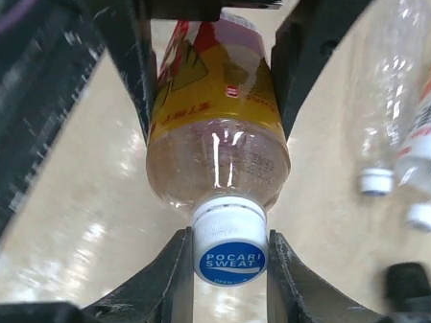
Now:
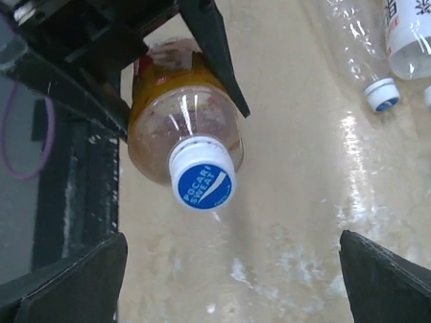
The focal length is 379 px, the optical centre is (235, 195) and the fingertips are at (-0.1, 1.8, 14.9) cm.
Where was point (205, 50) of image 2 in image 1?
[290, 84]
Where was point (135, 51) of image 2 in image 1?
[204, 15]
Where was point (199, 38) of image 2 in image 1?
[293, 68]
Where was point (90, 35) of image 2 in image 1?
out of view
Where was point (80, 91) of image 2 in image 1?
[133, 36]
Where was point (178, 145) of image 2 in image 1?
[221, 196]
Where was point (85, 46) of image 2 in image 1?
out of view
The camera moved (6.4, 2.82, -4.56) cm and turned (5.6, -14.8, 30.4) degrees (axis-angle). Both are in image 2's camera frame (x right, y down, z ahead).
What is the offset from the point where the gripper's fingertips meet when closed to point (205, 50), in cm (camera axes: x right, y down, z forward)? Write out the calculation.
Match in image 1: (290, 84)
Lens distortion: small
Without the rotation = (290, 84) rotated by (-5.6, 14.8, -30.4) degrees = (330, 79)
Parallax in x = 330 − 205 = 125 px
Pixels from centre = 330 − 235 = 95 px
Depth = (focal length × move right − pixels from centre × move ahead) ÷ parallax = (379 × 6.4 − 95 × (-4.56)) ÷ 125 = (2425.6 − (-433.2)) ÷ 125 = 2858.8 ÷ 125 = 22.9 cm
Right of the camera = (x − centre x) × depth ÷ focal length = (205 − 235) × 22.9 ÷ 379 = -1.8 cm
Down from the camera = (y − centre y) × depth ÷ focal length = (50 − 195) × 22.9 ÷ 379 = -8.8 cm
From the fingertips = (right, down, depth) − fingertips = (-1.8, -8.8, 22.9) − (-0.1, 1.8, 14.9) = (-1.7, -10.6, 8.0) cm
Would the fingertips close on that exact spot? no
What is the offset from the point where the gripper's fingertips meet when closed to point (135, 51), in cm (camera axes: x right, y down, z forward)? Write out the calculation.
Match in image 1: (204, 15)
Lens distortion: small
Without the rotation = (204, 15) rotated by (-5.6, 14.8, -30.4) degrees = (224, 73)
Parallax in x = 224 − 135 = 89 px
Pixels from centre = 224 − 235 = -11 px
Depth = (focal length × move right − pixels from centre × move ahead) ÷ parallax = (379 × 6.4 − (-11) × (-4.56)) ÷ 89 = (2425.6 − 50.16) ÷ 89 = 2375.44 ÷ 89 = 26.7 cm
Right of the camera ≈ -7.0 cm
Down from the camera ≈ -10.3 cm
From the fingertips = (right, down, depth) − fingertips = (-7.0, -10.3, 26.7) − (-0.1, 1.8, 14.9) = (-6.9, -12.1, 11.8) cm
Would the fingertips close on that exact spot? no
